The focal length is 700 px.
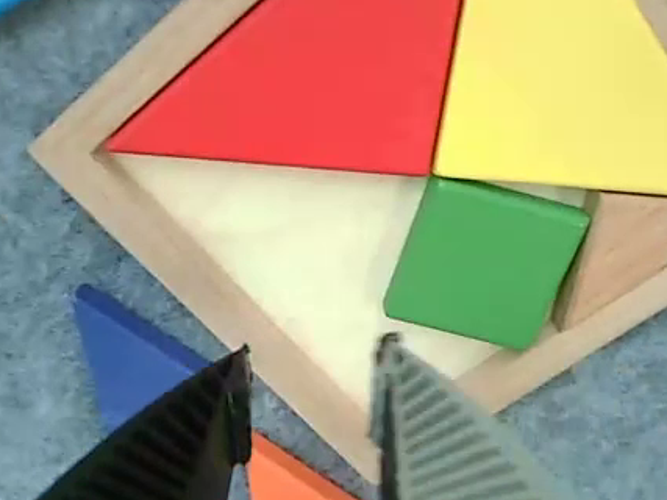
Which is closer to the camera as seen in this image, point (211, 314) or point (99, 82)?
point (99, 82)

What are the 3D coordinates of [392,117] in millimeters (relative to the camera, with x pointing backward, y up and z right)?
(-146, 27, 12)

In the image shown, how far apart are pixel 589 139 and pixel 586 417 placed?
0.079 m

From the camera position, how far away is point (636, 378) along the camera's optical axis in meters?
0.185

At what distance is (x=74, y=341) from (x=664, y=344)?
148 mm

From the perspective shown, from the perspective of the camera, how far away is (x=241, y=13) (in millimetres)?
137

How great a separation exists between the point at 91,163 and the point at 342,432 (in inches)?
3.53

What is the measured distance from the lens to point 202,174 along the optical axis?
0.512 feet

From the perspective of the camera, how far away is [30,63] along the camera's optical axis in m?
0.148

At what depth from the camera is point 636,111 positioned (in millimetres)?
148

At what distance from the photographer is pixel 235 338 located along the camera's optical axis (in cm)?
16.7

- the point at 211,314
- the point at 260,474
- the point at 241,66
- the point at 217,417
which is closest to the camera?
the point at 217,417

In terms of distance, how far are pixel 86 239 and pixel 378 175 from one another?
0.070m

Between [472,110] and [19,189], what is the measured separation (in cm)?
10.2

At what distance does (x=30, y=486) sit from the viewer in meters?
0.193

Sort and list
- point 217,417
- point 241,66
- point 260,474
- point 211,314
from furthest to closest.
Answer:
point 260,474 > point 211,314 > point 241,66 > point 217,417

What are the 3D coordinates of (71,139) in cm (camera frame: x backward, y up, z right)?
(-14.5, 2.3, -5.5)

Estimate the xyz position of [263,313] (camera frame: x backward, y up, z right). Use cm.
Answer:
(-16.8, -1.5, -1.7)

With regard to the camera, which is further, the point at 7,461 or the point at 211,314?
the point at 7,461

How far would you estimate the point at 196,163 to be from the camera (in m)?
0.155

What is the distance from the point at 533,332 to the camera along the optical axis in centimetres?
16.6

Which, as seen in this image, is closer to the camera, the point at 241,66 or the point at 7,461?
the point at 241,66

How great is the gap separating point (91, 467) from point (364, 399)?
97mm
